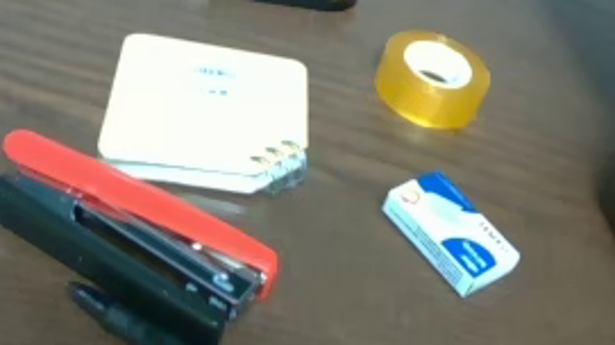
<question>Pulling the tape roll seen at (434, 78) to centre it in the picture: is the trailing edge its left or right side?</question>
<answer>right</answer>
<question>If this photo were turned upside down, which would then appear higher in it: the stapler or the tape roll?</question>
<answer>the stapler</answer>
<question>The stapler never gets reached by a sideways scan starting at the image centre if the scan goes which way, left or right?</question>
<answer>right</answer>
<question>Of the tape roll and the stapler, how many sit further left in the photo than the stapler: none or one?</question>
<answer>none</answer>
